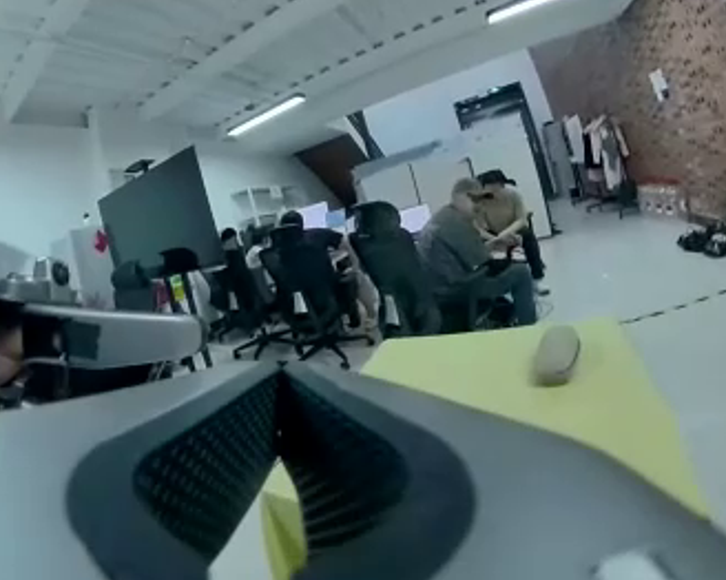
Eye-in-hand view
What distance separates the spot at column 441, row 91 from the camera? 4.95m
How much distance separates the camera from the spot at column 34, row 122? 1.97m
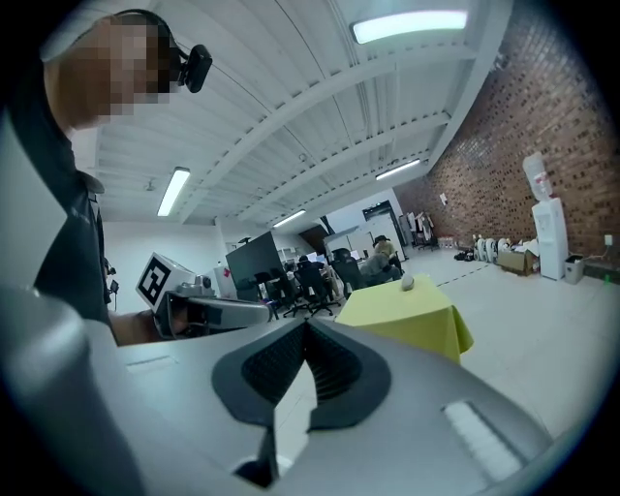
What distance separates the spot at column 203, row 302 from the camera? 0.15m
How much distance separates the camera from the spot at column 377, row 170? 3.68m
